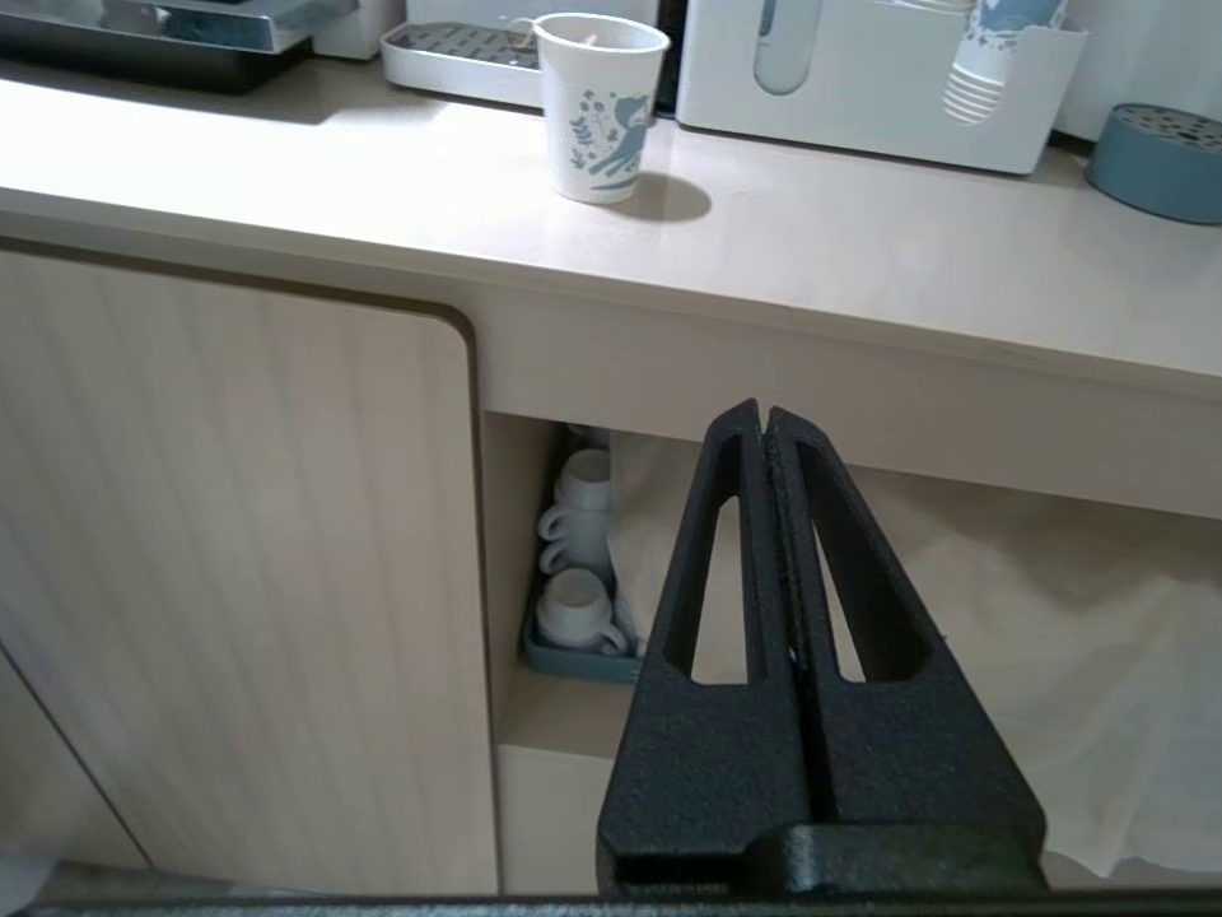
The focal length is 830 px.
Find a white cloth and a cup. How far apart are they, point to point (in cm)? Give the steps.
White cloth: pixel (1134, 622), depth ≈ 73.1 cm
Cup: pixel (574, 606), depth ≈ 79.3 cm
Gap across the image ≈ 50.3 cm
Depth gap = 79.3 − 73.1 = 6.2 cm
Total distance = √(gap across the image² + depth gap²) = √(50.3² + 6.2²) = 50.7 cm
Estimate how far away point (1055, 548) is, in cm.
75.6
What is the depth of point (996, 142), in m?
0.620
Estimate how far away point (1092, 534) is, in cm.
76.7
